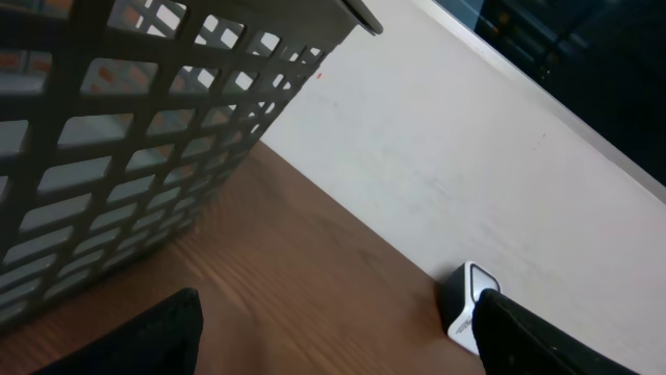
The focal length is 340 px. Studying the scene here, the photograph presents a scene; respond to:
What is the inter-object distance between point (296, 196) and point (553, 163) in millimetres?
430

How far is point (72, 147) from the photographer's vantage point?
0.378 feet

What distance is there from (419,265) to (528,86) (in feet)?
1.20

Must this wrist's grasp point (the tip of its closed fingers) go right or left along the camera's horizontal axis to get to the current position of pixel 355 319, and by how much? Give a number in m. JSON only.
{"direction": "right", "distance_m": 0.027}

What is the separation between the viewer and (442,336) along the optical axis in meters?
0.53

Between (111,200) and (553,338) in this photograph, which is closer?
(553,338)

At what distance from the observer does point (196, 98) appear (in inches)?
6.10

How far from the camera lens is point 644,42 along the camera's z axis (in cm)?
51.6

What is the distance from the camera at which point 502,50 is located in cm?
56.1

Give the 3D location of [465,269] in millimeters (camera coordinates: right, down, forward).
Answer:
(220, 137, 569)

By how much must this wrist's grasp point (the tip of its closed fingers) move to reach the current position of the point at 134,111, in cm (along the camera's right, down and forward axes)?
(-7.5, -6.3, 3.2)

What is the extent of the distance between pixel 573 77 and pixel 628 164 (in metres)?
0.16

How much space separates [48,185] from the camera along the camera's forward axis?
127 mm

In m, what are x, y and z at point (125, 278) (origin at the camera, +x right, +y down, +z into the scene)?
(-0.178, 0.077, 0.285)

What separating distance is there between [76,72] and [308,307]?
0.35m

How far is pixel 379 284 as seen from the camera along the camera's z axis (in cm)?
52.4

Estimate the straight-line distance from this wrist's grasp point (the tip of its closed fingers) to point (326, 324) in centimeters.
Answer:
32.0

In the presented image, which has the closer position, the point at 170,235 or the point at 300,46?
the point at 300,46

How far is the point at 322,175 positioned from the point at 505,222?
342 mm

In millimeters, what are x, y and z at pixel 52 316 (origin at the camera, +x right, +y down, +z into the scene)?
(-196, 89, 232)

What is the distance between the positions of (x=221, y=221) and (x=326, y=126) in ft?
0.94

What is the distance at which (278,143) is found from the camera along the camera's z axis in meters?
0.65

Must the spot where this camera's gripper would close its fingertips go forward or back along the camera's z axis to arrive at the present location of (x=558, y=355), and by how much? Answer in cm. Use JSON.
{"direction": "back", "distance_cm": 3.5}

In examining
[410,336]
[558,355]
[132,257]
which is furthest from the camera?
[410,336]

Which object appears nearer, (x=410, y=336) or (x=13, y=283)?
(x=13, y=283)

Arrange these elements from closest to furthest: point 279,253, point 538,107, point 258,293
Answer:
point 258,293 < point 279,253 < point 538,107

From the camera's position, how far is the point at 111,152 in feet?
0.45
